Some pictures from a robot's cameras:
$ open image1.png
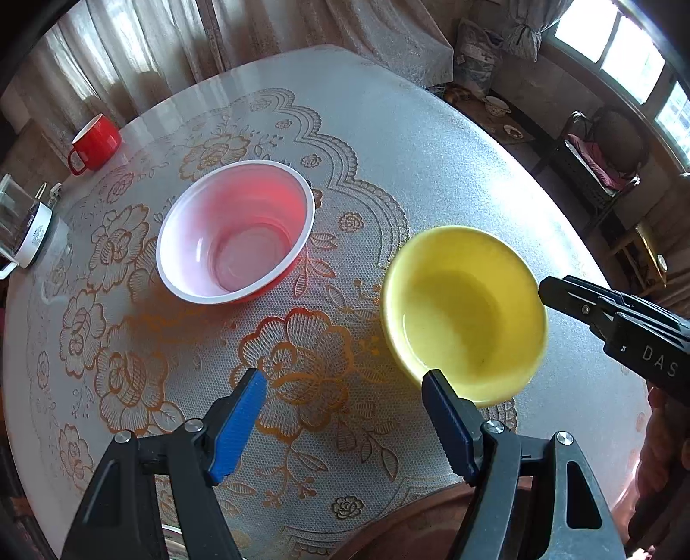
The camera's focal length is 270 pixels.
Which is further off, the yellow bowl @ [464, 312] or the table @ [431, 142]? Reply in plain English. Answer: As for the yellow bowl @ [464, 312] and the table @ [431, 142], the farther away is the table.
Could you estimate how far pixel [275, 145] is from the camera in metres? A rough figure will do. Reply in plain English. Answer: Pixel [275, 145] lies at roughly 0.25 meters from the camera.
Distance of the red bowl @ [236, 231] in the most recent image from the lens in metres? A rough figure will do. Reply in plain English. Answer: Relative to the camera, the red bowl @ [236, 231] in the most recent image sits at a depth of 0.21 meters.
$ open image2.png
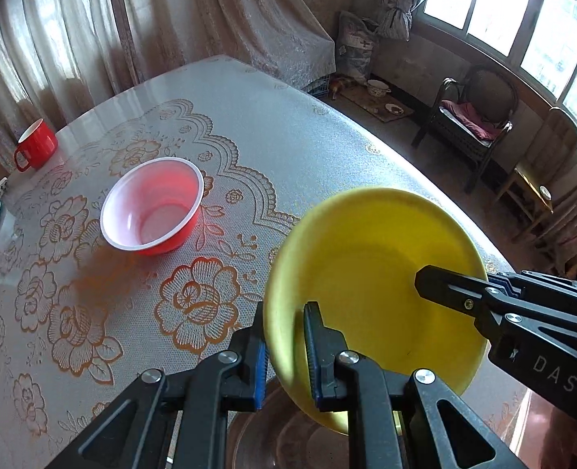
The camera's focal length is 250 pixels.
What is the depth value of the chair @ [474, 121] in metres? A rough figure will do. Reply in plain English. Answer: In camera coordinates, the chair @ [474, 121] has a depth of 1.28 meters.
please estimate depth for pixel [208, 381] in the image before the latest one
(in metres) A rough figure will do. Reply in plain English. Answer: The camera is separated from pixel [208, 381] in the image before the latest one by 0.17 meters.
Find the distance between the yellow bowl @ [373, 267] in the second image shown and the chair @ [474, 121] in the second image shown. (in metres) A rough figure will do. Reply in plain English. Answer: Taking depth into account, the yellow bowl @ [373, 267] in the second image shown and the chair @ [474, 121] in the second image shown are 1.92 meters apart.
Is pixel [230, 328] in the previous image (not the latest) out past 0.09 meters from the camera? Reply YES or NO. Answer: YES
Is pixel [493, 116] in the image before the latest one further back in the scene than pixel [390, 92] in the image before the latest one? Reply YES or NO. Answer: YES
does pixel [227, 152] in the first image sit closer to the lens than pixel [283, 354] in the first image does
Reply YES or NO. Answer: NO
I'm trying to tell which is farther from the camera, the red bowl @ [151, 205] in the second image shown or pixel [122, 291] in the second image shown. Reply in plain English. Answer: Between the red bowl @ [151, 205] in the second image shown and pixel [122, 291] in the second image shown, the one lying at greater depth is the red bowl @ [151, 205] in the second image shown.
